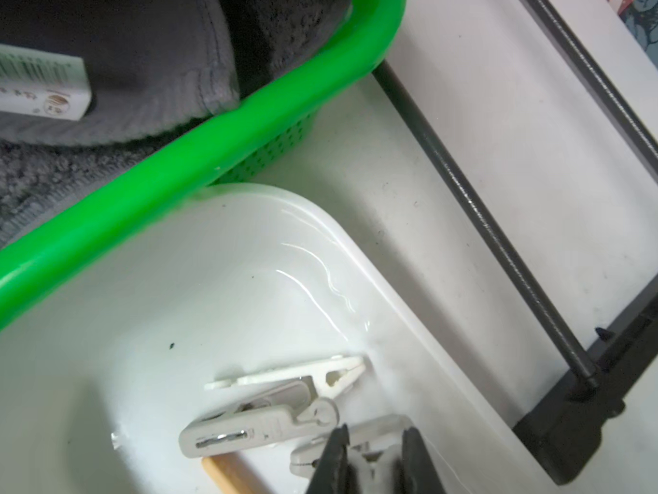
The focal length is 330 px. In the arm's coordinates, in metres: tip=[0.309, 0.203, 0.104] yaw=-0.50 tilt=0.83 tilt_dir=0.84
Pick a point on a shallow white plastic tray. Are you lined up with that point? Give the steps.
Shallow white plastic tray: pixel (243, 285)
Where the gripper would land if it went straight down: (376, 445)
Error right in the image ~ -0.056 m
Error up in the image ~ 0.063 m
Image right, in the arm's axes = (cos(yaw), sin(yaw)) = (cos(-0.50), sin(-0.50)) = (0.878, -0.479)
Image up, in the arm's axes = (-sin(yaw), cos(yaw)) = (0.479, 0.878)
Move = error right * image right + error up * image up = -0.056 * (0.878, -0.479) + 0.063 * (0.479, 0.878) = (-0.019, 0.082) m
Target = tip + move = (0.309, 0.203) + (-0.019, 0.082) = (0.290, 0.285) m
Distance to move = sqrt((-0.019)**2 + 0.082**2) = 0.084 m
Lined up (within 0.02 m)? 0.084 >= 0.02, so no
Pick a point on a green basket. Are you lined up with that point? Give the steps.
Green basket: pixel (18, 276)
Where the gripper would land if it went straight down: (376, 445)
Error right in the image ~ -0.094 m
Error up in the image ~ 0.038 m
Image right, in the arm's axes = (cos(yaw), sin(yaw)) = (cos(-0.50), sin(-0.50)) = (0.878, -0.479)
Image up, in the arm's axes = (-sin(yaw), cos(yaw)) = (0.479, 0.878)
Move = error right * image right + error up * image up = -0.094 * (0.878, -0.479) + 0.038 * (0.479, 0.878) = (-0.064, 0.078) m
Target = tip + move = (0.309, 0.203) + (-0.064, 0.078) = (0.245, 0.281) m
Distance to move = sqrt((-0.064)**2 + 0.078**2) = 0.101 m
Lined up (within 0.02 m)? 0.101 >= 0.02, so no
